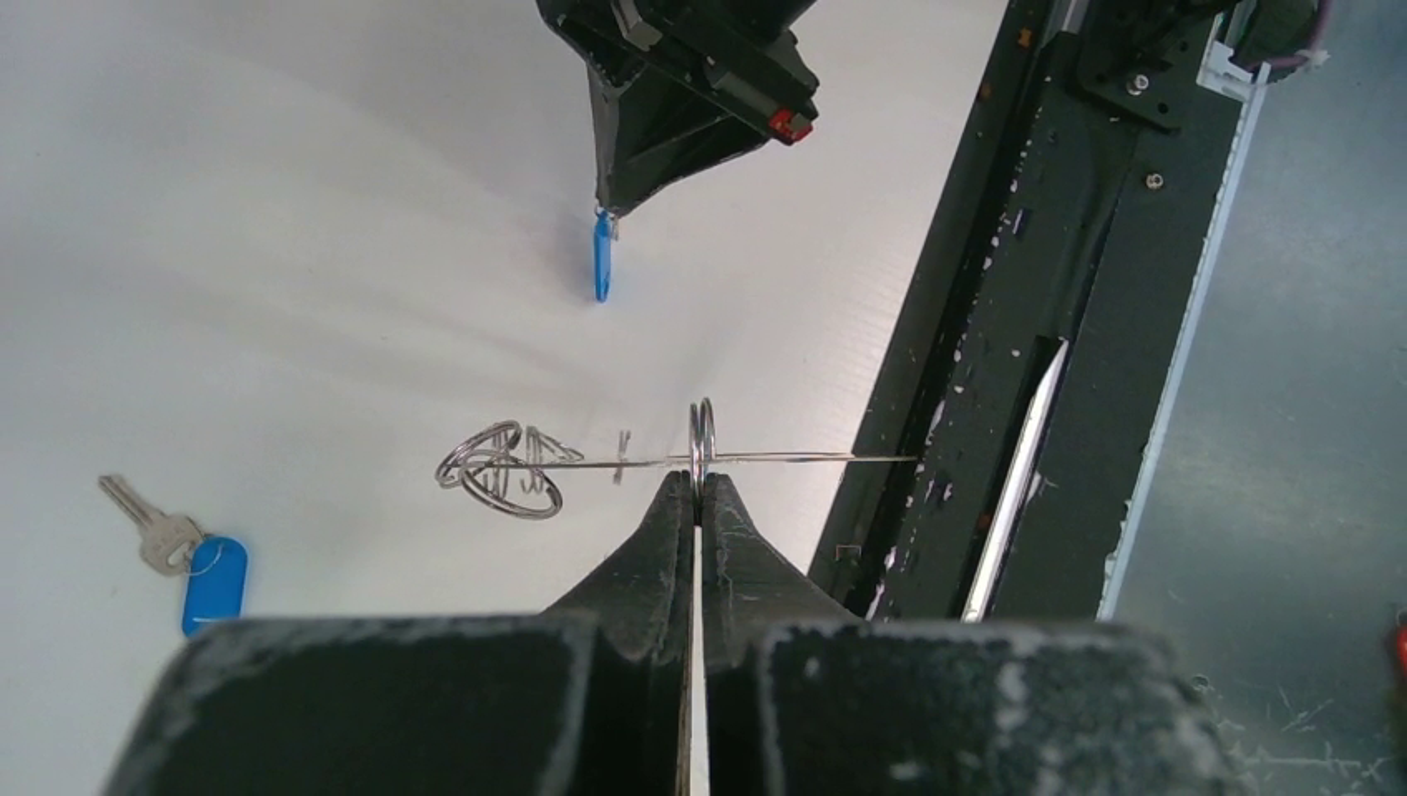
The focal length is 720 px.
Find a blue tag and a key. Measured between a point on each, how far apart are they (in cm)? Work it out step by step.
Blue tag: pixel (218, 559), depth: about 30.9 cm
Key: pixel (173, 534), depth: about 31.1 cm
Gap across the image: about 2.4 cm
Depth gap = 31.1 - 30.9 = 0.2 cm
Straight-line distance = sqrt(gap across the image^2 + depth gap^2) = sqrt(2.4^2 + 0.2^2) = 2.4 cm
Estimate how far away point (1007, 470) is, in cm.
37.3
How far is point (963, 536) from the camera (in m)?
0.366
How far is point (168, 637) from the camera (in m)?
0.309
